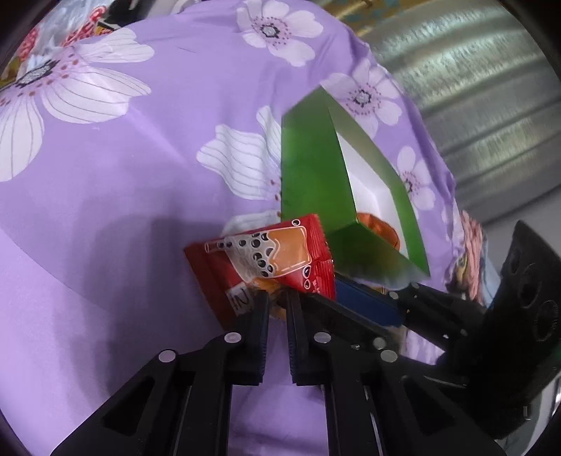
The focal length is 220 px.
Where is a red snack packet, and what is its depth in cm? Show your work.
Position in the image: (289, 254)
Endpoints: (202, 288), (330, 252)
Apparent size = √((330 − 202)² + (288 − 252)²) = 133 px
True size ≈ 7.7 cm
Distance = focal length × true size / apparent size = 220 × 7.7 / 133 = 12.7 cm
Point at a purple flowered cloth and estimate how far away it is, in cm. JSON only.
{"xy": [141, 145], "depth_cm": 11.1}
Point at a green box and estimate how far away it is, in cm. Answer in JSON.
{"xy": [316, 184], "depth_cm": 16.6}
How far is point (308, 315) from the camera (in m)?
0.092
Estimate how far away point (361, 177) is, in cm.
36.4
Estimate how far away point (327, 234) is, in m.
0.146
